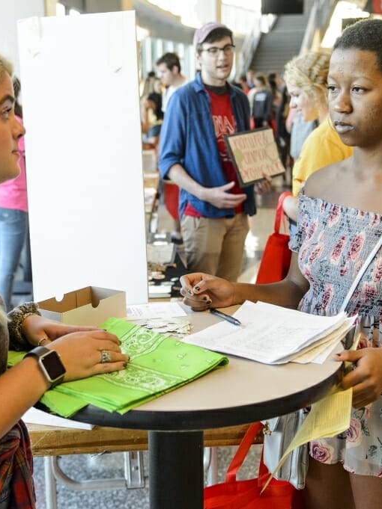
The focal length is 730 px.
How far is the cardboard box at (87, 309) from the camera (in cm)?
164.3
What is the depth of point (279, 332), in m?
1.401
